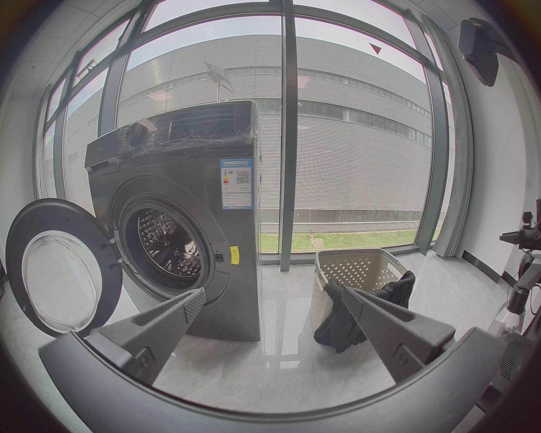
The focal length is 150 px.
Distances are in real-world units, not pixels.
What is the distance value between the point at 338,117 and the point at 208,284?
1158 mm

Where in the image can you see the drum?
(166, 245)

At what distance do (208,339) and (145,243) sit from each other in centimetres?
49.9

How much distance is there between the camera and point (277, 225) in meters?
1.031

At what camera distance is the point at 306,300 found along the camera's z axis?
2.482 ft

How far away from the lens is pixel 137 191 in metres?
0.308

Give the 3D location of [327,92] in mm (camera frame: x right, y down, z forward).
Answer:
(377, -816, 743)

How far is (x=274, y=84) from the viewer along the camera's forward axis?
0.743 m

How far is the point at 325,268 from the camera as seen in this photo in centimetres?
64.4

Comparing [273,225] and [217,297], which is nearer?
[217,297]

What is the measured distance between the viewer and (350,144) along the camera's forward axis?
0.869 meters

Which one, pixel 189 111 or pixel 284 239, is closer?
pixel 189 111

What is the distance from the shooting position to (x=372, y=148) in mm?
879

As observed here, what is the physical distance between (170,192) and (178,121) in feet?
0.555

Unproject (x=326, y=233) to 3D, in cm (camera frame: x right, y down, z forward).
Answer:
(43.7, 13.1, 109.2)

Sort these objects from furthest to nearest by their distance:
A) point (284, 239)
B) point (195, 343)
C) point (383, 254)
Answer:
point (284, 239) > point (383, 254) > point (195, 343)

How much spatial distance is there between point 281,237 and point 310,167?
0.496m

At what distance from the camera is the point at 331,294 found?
388mm
